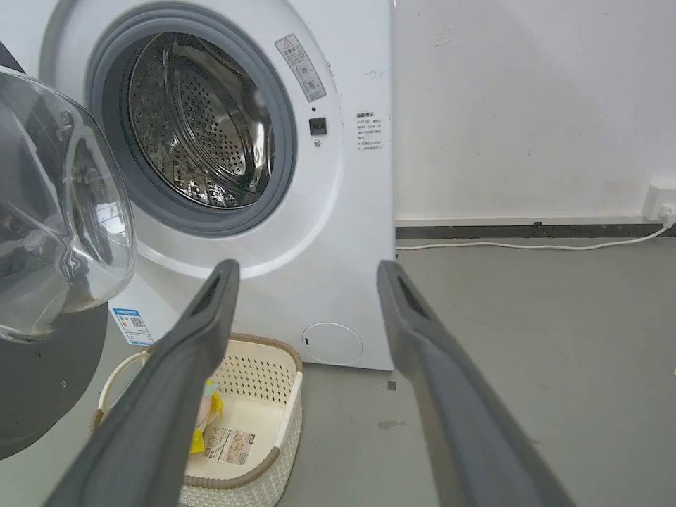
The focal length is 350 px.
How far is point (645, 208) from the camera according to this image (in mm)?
961

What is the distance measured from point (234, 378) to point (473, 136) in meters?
0.819

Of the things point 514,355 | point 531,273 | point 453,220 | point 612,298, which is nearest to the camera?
point 514,355

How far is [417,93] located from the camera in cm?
89.2

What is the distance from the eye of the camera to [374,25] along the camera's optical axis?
37.3 centimetres

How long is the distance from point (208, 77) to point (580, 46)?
32.80 inches

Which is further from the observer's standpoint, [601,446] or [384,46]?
[601,446]

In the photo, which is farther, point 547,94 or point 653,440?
point 547,94

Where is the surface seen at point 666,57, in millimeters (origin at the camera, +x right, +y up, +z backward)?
(711, 425, -781)

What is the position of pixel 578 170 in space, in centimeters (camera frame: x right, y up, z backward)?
(61.0, 21.4, -93.8)

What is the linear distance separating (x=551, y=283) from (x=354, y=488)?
0.666 m

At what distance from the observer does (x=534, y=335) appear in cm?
75.5

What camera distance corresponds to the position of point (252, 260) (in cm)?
58.6

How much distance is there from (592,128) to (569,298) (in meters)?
0.416

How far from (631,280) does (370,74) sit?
839mm

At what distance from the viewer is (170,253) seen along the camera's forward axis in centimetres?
61.0

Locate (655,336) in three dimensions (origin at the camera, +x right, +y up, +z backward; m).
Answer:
(0.615, -0.162, -0.717)

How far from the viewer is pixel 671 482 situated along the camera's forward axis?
1.640ft

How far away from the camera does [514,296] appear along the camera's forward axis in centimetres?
85.6

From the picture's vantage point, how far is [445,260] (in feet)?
3.330

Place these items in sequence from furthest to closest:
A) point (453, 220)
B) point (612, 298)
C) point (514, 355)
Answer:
point (453, 220), point (612, 298), point (514, 355)

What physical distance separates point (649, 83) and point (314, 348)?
0.941m

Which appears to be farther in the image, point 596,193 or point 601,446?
point 596,193
